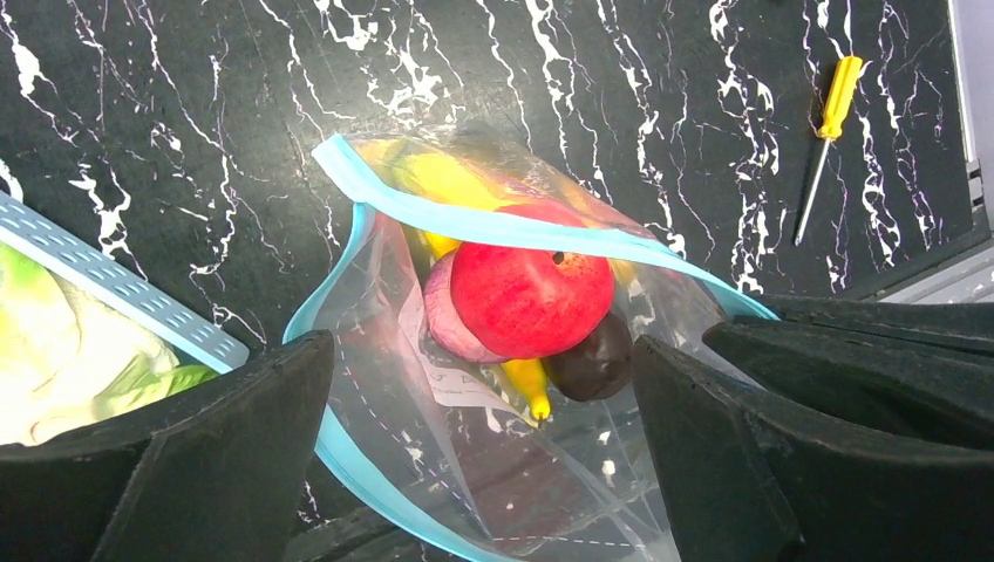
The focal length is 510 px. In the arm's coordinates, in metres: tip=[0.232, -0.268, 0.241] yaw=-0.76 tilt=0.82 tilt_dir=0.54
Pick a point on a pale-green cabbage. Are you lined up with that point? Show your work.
Pale-green cabbage: pixel (70, 362)
Spot straight below the gripper: (399, 282)
Offset right in the picture ~ -0.171 m
Offset up in the picture ~ -0.030 m
Picture right, in the arm's axes = (cos(yaw), sin(yaw)) = (cos(-0.76), sin(-0.76)) = (0.725, -0.689)
Picture up, in the arm's axes = (-sin(yaw), cos(yaw)) = (0.689, 0.725)
Move = offset right * picture right + offset up * picture up = -0.171 * (0.725, -0.689) + (-0.030) * (0.689, 0.725) = (-0.145, 0.096) m
Target = tip + move = (0.232, -0.268) + (-0.145, 0.096) = (0.087, -0.172) m
Distance to move = sqrt((-0.145)**2 + 0.096**2) = 0.174 m
Lined up (within 0.02 m)? 0.174 >= 0.02, so no
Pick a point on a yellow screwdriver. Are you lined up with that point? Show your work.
Yellow screwdriver: pixel (826, 129)
Spot straight below the gripper: (399, 282)
Offset right in the picture ~ 0.365 m
Offset up in the picture ~ 0.126 m
Picture right, in the arm's axes = (cos(yaw), sin(yaw)) = (cos(-0.76), sin(-0.76)) = (0.725, -0.689)
Picture up, in the arm's axes = (-sin(yaw), cos(yaw)) = (0.689, 0.725)
Move = offset right * picture right + offset up * picture up = 0.365 * (0.725, -0.689) + 0.126 * (0.689, 0.725) = (0.351, -0.160) m
Target = tip + move = (0.232, -0.268) + (0.351, -0.160) = (0.583, -0.428) m
Distance to move = sqrt(0.351**2 + (-0.160)**2) = 0.386 m
Lined up (within 0.02 m)? 0.386 >= 0.02, so no
